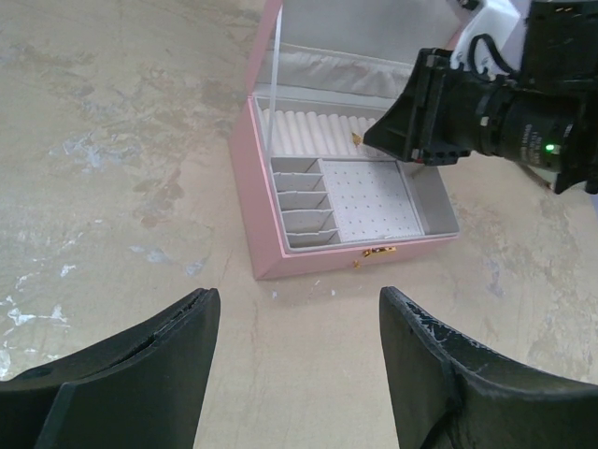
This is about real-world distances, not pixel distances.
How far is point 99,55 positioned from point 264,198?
25.2 cm

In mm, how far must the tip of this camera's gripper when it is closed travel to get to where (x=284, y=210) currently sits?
231

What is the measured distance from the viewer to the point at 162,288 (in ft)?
1.249

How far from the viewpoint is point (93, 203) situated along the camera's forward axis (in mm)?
384

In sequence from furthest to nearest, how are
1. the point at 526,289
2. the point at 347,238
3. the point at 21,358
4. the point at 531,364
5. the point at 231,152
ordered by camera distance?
the point at 526,289 → the point at 531,364 → the point at 231,152 → the point at 347,238 → the point at 21,358

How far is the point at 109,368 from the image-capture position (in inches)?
2.99

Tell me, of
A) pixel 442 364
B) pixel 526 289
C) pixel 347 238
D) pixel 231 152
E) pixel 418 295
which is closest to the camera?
pixel 442 364

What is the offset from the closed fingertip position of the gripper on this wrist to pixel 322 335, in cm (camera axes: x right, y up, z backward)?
(2.6, -9.2, -28.1)

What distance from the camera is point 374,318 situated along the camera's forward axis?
1.520 feet

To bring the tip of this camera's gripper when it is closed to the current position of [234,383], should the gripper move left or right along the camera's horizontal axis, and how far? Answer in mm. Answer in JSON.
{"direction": "left", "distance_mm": 59}

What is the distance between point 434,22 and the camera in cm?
41.9

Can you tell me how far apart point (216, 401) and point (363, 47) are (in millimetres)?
380

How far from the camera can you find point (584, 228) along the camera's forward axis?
2.386ft

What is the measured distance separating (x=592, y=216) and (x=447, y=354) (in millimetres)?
872

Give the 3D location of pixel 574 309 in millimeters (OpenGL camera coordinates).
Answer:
(449, -138, -625)

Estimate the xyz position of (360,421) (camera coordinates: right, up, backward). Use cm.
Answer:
(6.4, -20.4, -41.0)

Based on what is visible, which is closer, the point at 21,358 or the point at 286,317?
the point at 21,358

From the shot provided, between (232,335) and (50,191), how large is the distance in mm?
212

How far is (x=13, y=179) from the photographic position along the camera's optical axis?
364 mm

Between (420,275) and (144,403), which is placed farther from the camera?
(420,275)

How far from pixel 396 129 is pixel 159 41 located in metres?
0.304

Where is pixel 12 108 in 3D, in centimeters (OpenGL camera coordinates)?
(-26.7, 10.8, -38.7)

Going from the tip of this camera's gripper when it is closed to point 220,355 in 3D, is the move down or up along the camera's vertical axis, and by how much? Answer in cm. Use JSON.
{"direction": "down", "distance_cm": 9.7}

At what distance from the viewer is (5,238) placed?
1.131 feet

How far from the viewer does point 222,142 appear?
0.469 meters

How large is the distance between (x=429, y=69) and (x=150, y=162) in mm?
286

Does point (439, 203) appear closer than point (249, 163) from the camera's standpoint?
No
